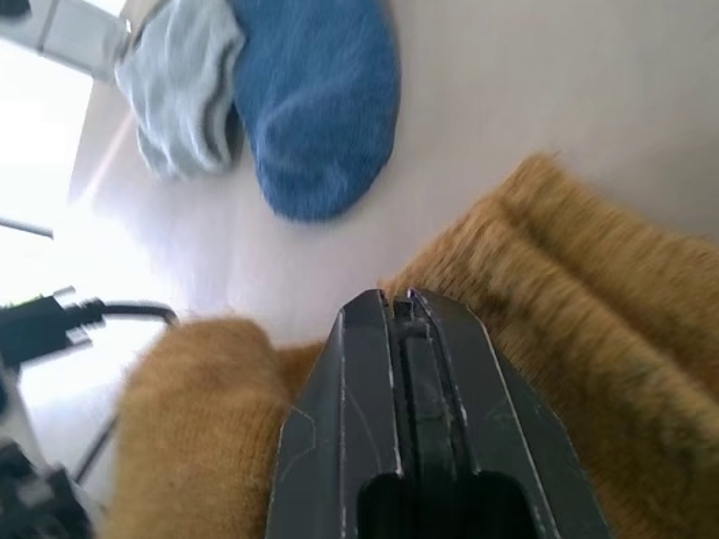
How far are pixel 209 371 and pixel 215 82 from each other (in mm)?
178

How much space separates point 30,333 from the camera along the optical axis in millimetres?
162

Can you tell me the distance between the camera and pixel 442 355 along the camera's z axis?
2.84 inches

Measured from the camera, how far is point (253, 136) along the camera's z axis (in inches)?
8.36

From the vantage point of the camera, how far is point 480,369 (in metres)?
0.069

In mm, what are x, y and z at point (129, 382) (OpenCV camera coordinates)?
(-40, 20, 92)

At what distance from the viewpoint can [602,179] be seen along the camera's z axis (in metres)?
0.104

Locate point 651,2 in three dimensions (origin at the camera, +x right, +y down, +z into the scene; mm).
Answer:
(59, -54, 108)

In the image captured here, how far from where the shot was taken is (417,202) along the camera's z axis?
15.0 cm

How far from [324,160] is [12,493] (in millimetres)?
126

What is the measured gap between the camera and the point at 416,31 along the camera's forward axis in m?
0.167

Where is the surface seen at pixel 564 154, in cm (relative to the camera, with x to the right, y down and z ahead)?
(4.3, -2.4, 11.3)

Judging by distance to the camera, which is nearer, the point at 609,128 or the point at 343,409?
the point at 343,409

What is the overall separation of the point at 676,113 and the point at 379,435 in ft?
0.269

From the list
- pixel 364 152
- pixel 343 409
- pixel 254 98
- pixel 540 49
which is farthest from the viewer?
pixel 254 98

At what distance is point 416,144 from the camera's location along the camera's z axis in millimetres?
156

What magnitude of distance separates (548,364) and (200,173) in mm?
224

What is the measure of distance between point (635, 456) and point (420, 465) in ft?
0.119

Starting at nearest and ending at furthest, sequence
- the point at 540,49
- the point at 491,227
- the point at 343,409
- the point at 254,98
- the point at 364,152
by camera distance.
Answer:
1. the point at 343,409
2. the point at 491,227
3. the point at 540,49
4. the point at 364,152
5. the point at 254,98

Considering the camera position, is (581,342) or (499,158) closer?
(581,342)

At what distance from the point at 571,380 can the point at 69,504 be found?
13.6cm

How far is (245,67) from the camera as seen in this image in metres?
0.218

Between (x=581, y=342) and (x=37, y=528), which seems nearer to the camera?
(x=581, y=342)
